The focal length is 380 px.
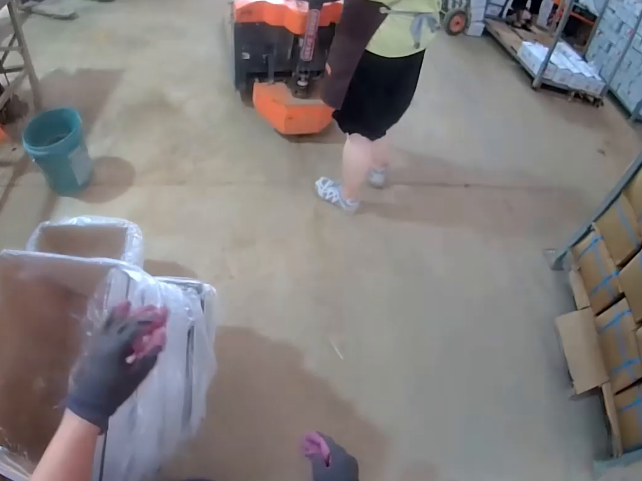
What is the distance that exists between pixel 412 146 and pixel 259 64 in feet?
3.726

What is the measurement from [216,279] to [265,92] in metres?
1.059

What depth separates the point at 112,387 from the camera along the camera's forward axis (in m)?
0.355

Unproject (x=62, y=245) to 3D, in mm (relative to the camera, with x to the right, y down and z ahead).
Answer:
(-917, 37, 1141)

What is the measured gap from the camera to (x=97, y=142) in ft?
5.924

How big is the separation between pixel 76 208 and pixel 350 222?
1.344 m

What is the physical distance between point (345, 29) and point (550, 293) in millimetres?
1804

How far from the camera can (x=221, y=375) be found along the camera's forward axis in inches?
52.33

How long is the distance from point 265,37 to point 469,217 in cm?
152.4

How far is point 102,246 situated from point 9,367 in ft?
2.570

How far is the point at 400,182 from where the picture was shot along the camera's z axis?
2.152 m

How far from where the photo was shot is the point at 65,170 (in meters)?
1.484

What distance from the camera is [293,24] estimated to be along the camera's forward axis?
5.723 ft

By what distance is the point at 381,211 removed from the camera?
1.964 meters

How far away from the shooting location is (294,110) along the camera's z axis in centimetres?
192.4

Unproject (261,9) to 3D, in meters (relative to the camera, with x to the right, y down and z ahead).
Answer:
(-0.267, -1.188, 1.695)

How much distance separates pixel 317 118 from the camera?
1953 millimetres

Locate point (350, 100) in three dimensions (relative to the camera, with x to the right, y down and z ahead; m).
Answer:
(0.118, -0.496, 1.307)
